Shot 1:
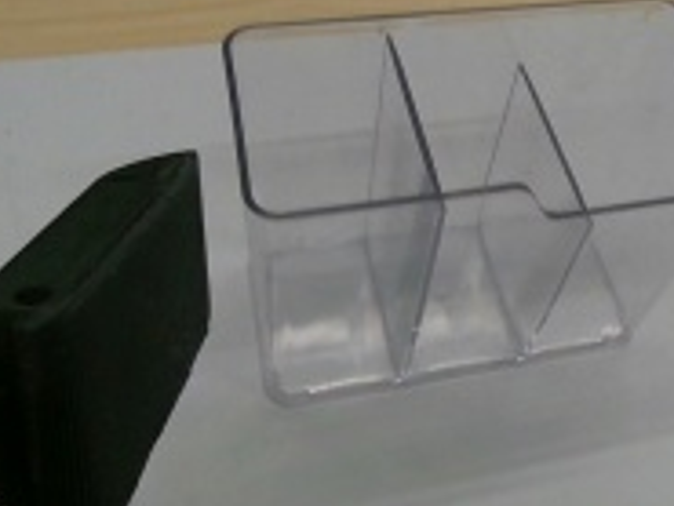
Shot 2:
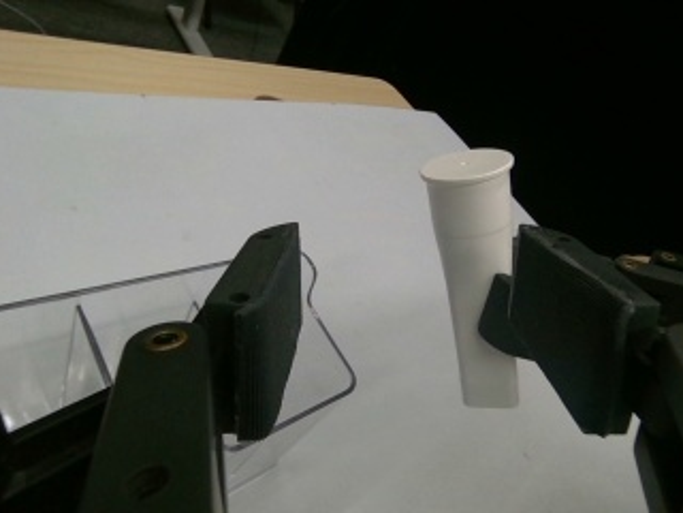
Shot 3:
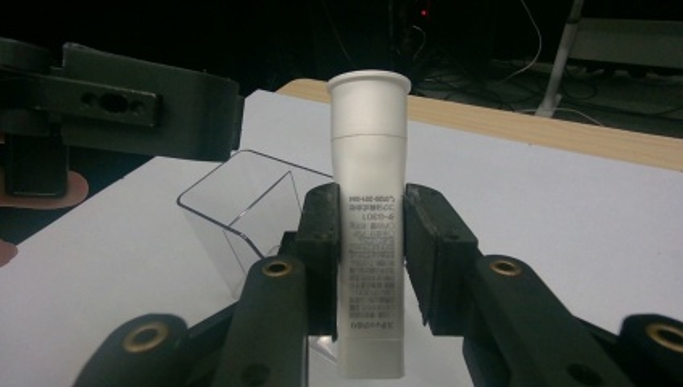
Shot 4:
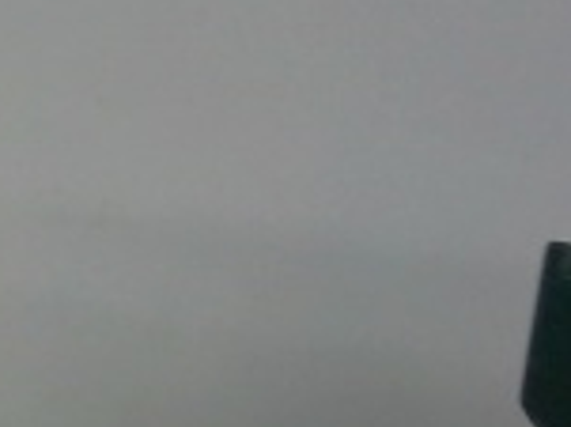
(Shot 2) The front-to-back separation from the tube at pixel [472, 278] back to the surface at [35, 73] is 228 millimeters.
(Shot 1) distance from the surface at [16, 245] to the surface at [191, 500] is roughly 111 millimeters
